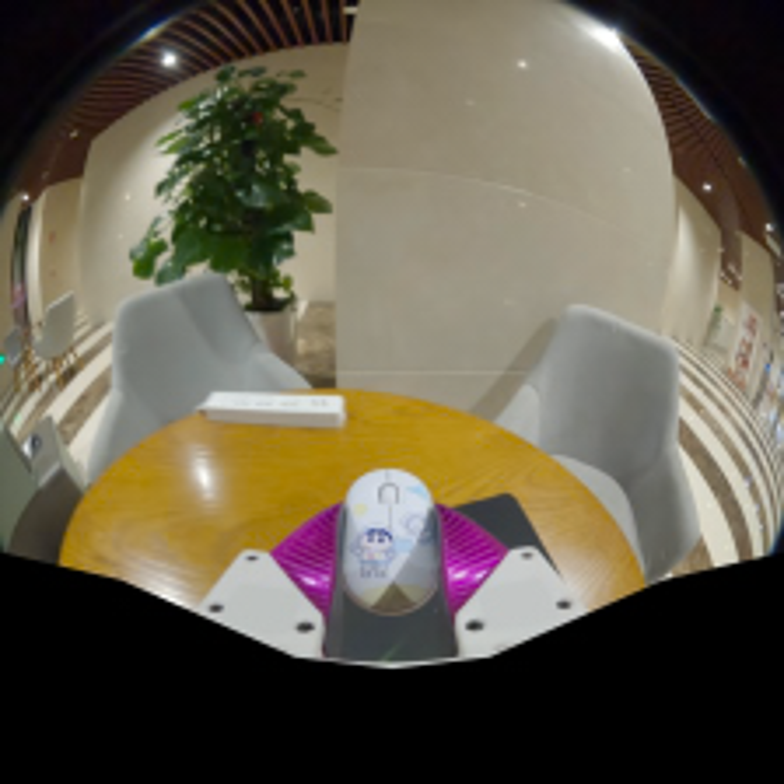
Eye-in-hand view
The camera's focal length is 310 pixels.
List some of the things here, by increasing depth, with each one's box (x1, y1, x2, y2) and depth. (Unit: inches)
1. black mouse pad: [455, 494, 556, 567], 13.1 in
2. white power strip: [200, 392, 346, 427], 17.5 in
3. gray chair: [497, 304, 700, 584], 31.6 in
4. gray chair: [88, 273, 308, 483], 33.7 in

